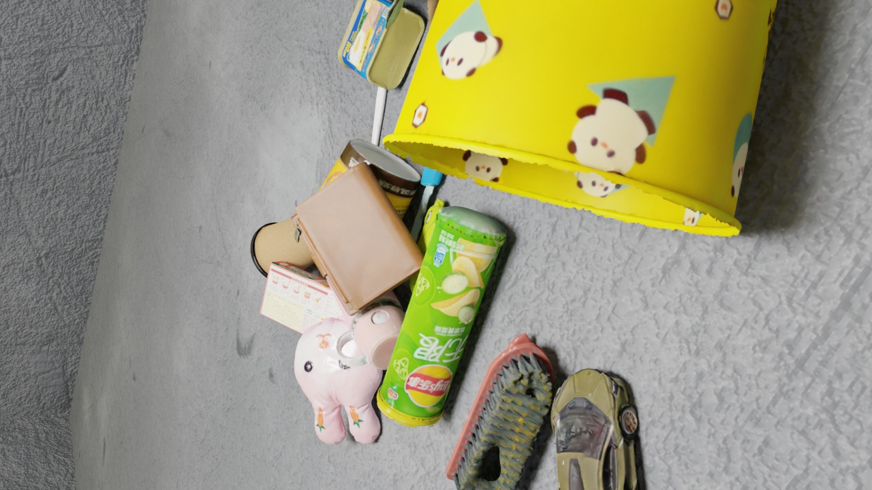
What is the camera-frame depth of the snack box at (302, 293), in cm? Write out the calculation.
Edge pixels: (266, 279), (345, 314)
Actual span across the view ≈ 11.5 cm
Span in the image = sqrt((345 - 266)^2 + (314 - 279)^2) = 86 px
Focal length ≈ 630 px
Distance from the camera = focal length * actual span / span in the image = 630 * 11.5 / 86 = 84.2 cm
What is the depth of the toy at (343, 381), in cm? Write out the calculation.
Edge pixels: (324, 319), (368, 444)
Actual span across the view ≈ 16.2 cm
Span in the image = sqrt((368 - 324)^2 + (444 - 319)^2) = 133 px
Distance from the camera = focal length * actual span / span in the image = 630 * 16.2 / 133 = 76.7 cm
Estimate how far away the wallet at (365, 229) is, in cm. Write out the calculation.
Edge pixels: (325, 185), (391, 290)
Actual span across the view ≈ 13.1 cm
Span in the image = sqrt((391 - 325)^2 + (290 - 185)^2) = 124 px
Distance from the camera = focal length * actual span / span in the image = 630 * 13.1 / 124 = 66.6 cm
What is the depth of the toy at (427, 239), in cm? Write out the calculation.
Edge pixels: (443, 200), (410, 288)
Actual span across the view ≈ 10.2 cm
Span in the image = sqrt((443 - 410)^2 + (288 - 200)^2) = 94 px
Distance from the camera = focal length * actual span / span in the image = 630 * 10.2 / 94 = 68.4 cm
